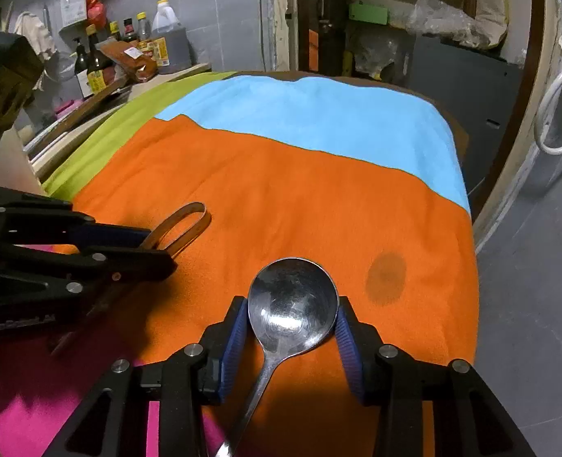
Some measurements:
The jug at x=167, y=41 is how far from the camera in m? 0.502 m.
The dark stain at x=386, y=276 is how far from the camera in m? 0.125 m.
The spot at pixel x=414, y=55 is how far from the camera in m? 0.646 m.
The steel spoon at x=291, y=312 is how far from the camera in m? 0.110 m.
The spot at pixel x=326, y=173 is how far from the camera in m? 0.181 m.
